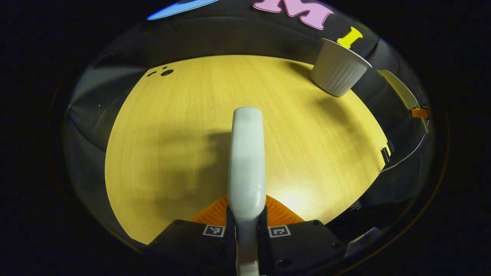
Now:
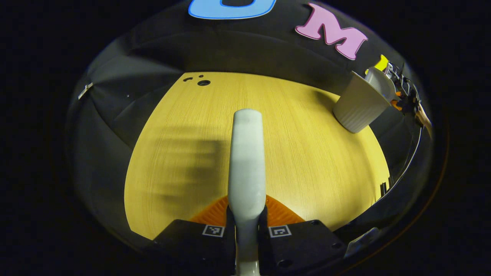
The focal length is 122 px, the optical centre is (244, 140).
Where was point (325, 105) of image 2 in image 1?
[301, 73]
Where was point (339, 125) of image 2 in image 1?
[321, 91]
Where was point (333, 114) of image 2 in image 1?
[311, 80]
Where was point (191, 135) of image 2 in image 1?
[157, 126]
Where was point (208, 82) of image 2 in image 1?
[172, 71]
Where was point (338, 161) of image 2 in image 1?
[329, 128]
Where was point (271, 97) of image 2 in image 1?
[238, 72]
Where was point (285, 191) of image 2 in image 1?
[273, 169]
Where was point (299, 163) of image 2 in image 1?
[282, 134]
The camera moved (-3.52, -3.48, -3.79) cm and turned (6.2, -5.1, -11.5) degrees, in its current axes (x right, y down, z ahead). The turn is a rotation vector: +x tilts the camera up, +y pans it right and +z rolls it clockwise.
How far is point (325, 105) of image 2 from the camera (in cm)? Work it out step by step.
In image 1: (301, 73)
Lens distortion: too large to triangulate
Depth by eye ≈ 46.7 cm
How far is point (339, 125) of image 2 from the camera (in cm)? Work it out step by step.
In image 1: (321, 91)
Lens distortion: too large to triangulate
Depth by eye ≈ 40.2 cm
